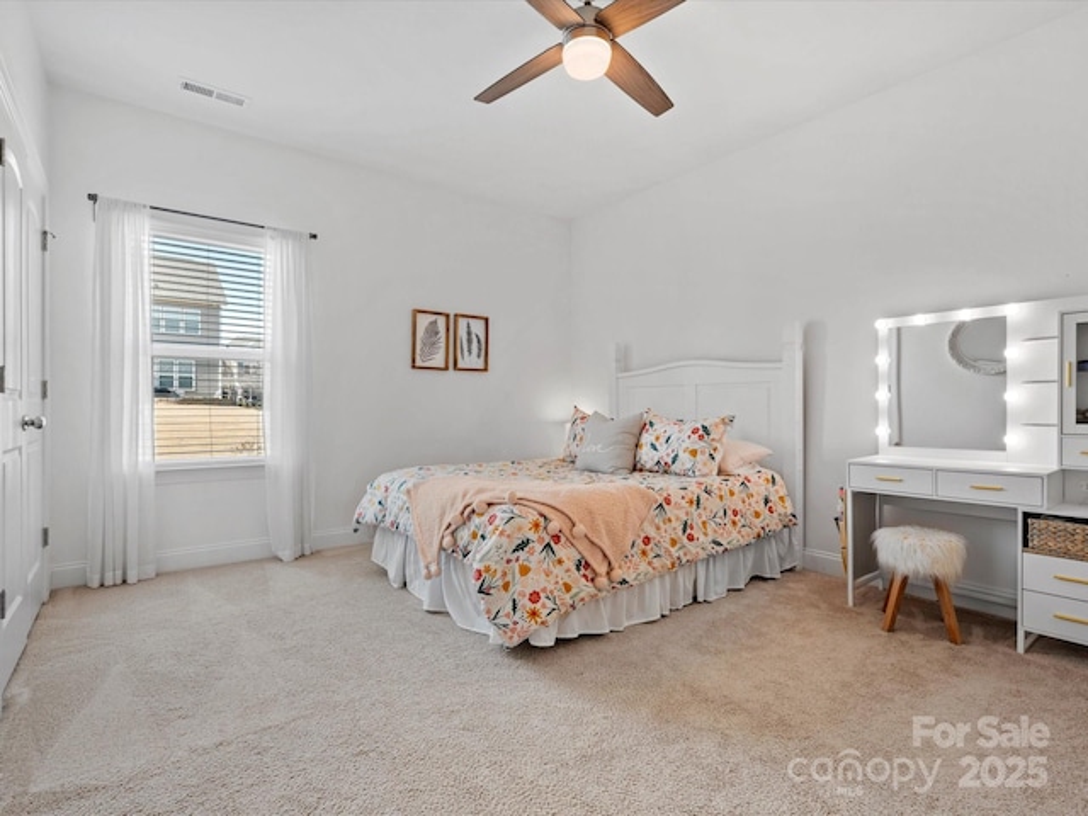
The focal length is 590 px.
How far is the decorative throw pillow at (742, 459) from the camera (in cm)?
364.1
